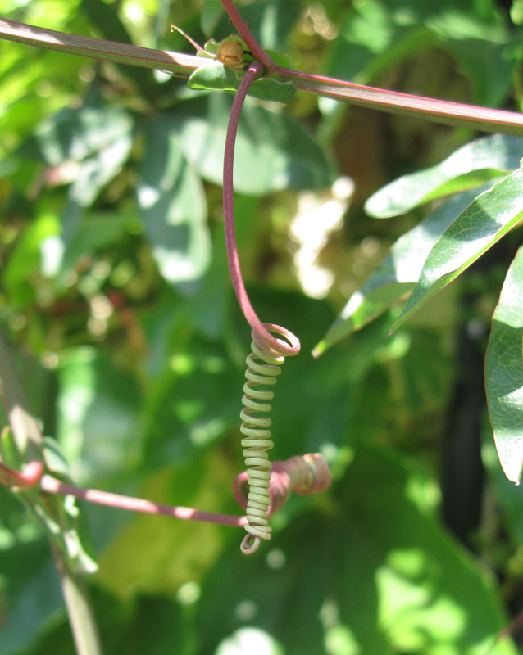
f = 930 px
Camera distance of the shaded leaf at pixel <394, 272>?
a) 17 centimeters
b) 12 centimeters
a)
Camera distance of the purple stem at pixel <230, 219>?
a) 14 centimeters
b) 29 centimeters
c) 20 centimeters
a)
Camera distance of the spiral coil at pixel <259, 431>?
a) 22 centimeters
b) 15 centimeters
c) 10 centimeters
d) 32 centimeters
b)
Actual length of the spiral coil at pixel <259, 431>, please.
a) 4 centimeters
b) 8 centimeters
a)
